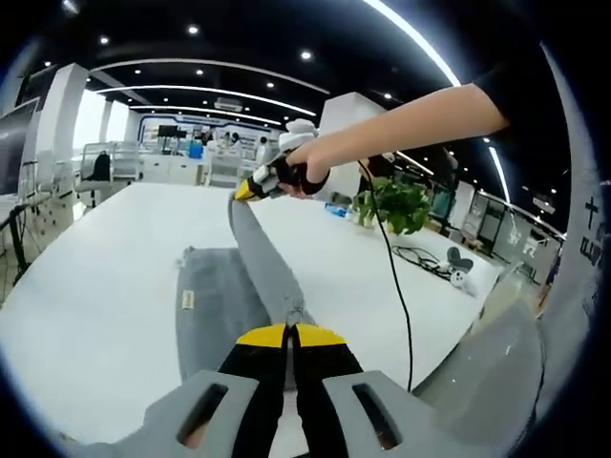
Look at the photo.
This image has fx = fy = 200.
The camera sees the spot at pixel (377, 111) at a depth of 322.4 cm.
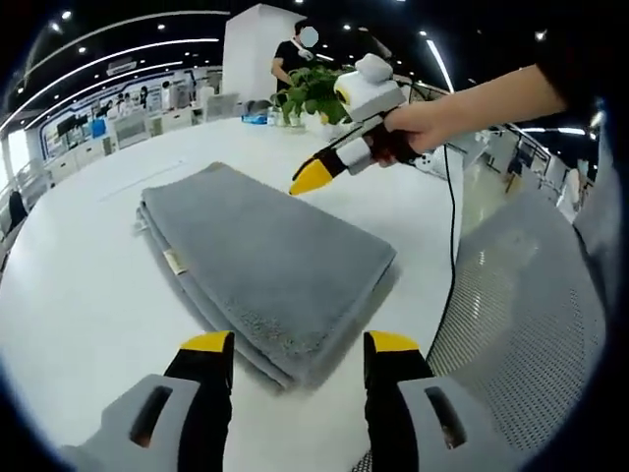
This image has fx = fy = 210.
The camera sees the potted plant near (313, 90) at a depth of 59.5 cm.
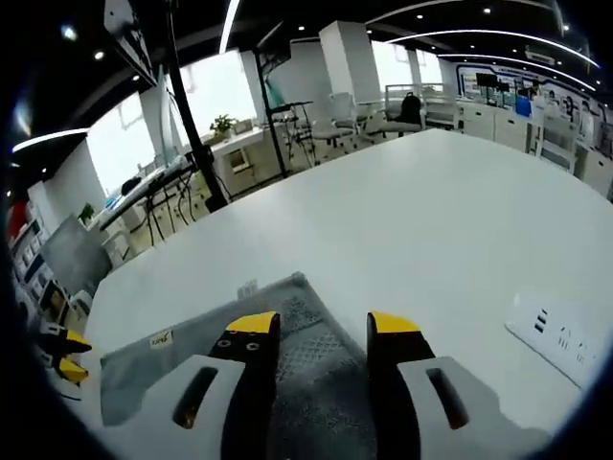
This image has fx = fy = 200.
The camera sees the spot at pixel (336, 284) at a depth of 18.5 cm.
